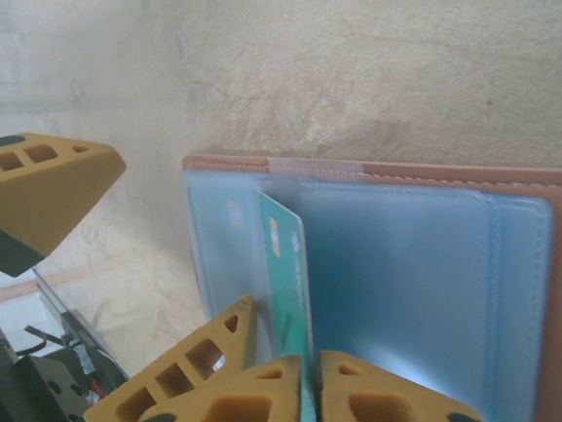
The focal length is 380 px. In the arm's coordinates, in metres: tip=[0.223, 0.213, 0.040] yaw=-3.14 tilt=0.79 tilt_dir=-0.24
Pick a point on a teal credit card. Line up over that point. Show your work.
Teal credit card: pixel (286, 282)
Spot straight below the gripper: (373, 330)
Offset right in the picture ≈ -0.017 m
Offset up in the picture ≈ 0.015 m
Picture right, in the arm's axes = (cos(yaw), sin(yaw)) = (cos(-3.14), sin(-3.14)) = (-1.000, -0.002)
Picture up, in the arm's axes = (-sin(yaw), cos(yaw)) = (0.002, -1.000)
Move = offset right × picture right + offset up × picture up = -0.017 × (-1.000, -0.002) + 0.015 × (0.002, -1.000) = (0.017, -0.015) m
New position = tip + move = (0.223, 0.213) + (0.017, -0.015) = (0.240, 0.198) m
Length of the move = √(0.017² + (-0.015)²) = 0.023 m
Lined up to begin with (within 0.02 m)? 0.023 ≥ 0.02, so no
